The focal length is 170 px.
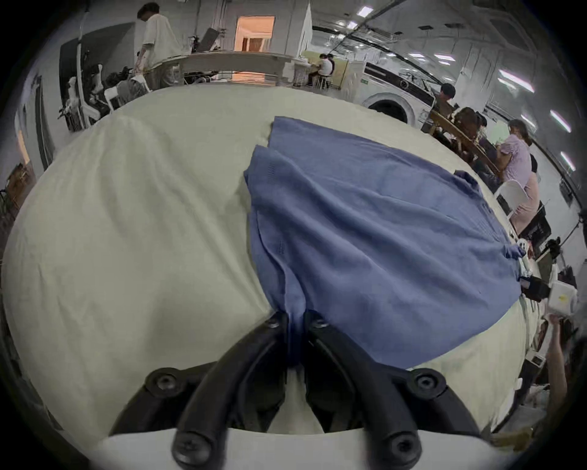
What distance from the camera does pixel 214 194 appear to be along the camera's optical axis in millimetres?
140

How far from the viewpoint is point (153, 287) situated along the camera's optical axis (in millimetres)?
87

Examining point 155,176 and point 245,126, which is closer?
point 155,176

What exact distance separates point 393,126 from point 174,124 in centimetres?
67.5

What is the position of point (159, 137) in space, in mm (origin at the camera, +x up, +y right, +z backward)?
(145, -199, -181)

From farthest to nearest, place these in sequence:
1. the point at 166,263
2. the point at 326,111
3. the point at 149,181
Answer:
the point at 326,111, the point at 149,181, the point at 166,263

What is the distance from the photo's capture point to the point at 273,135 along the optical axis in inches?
8.28

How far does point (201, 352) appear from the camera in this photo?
0.076 metres

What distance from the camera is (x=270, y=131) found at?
0.224 metres

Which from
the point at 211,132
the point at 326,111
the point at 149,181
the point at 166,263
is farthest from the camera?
the point at 326,111

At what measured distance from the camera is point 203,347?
0.253 feet

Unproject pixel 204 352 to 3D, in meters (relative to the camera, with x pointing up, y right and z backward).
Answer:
(-0.066, -0.051, -0.076)

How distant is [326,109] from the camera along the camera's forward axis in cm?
39.4

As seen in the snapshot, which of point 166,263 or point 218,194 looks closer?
point 166,263

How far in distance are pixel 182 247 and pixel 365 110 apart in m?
0.795

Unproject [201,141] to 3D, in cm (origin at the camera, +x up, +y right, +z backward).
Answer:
(12.2, -12.0, -18.3)

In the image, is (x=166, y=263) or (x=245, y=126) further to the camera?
(x=245, y=126)

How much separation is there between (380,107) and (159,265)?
1.379m

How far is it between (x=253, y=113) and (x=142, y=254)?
29.9 cm

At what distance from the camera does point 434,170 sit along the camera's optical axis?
273 millimetres

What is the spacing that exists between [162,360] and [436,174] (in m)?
0.475

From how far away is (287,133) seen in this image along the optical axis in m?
0.218

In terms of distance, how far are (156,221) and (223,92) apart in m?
0.527
